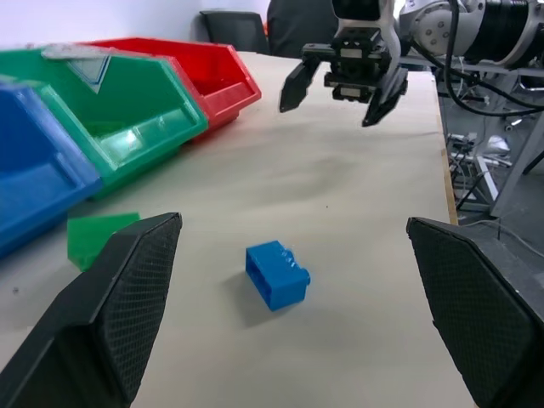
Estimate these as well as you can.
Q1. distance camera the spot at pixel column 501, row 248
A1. 70 millimeters

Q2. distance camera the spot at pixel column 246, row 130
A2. 366 millimeters

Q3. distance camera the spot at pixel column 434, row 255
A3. 86 millimeters

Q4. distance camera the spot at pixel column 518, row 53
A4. 323 millimeters

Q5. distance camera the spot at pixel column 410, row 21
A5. 316 millimeters

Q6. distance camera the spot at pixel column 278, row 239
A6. 202 millimeters

